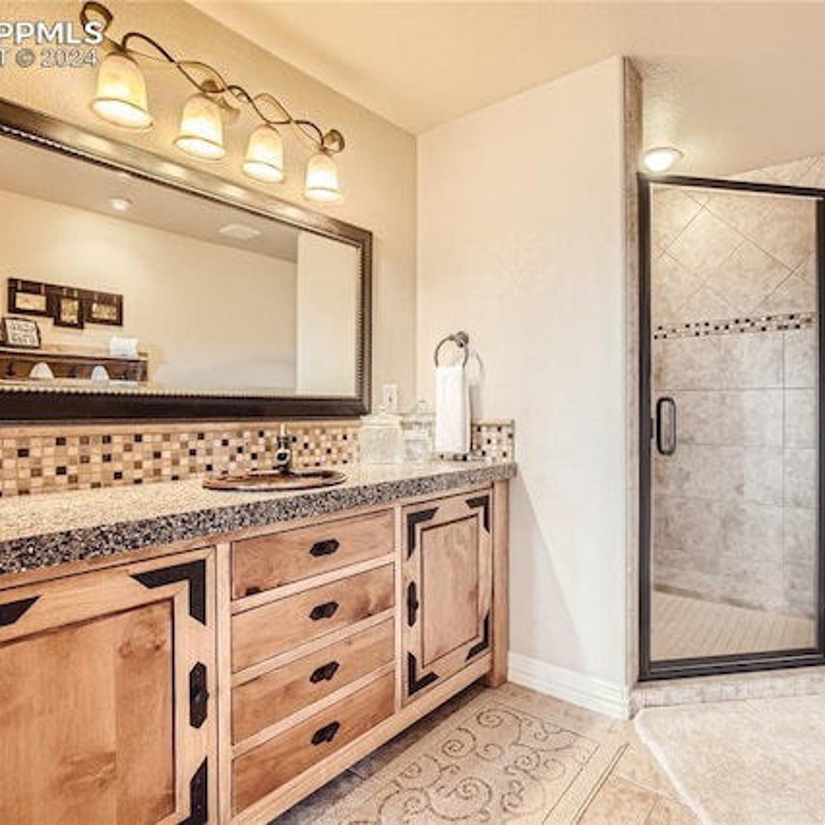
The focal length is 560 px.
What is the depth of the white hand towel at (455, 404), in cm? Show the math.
Opposite edges: (453, 363), (453, 456)
Real size ~ 38.4 cm
Size in pixels = 456 - 363 = 93 px
Distance = focal length * real size / size in pixels = 560 * 38.4 / 93 = 231.2 cm
